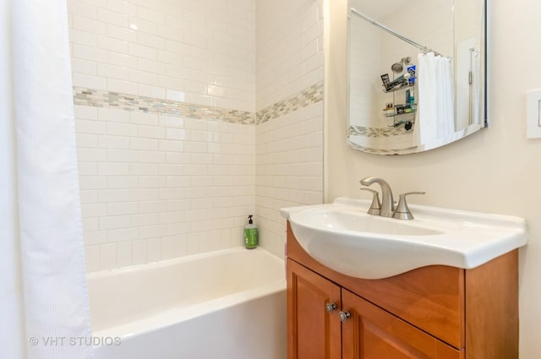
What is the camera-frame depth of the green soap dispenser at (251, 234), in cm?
180.8
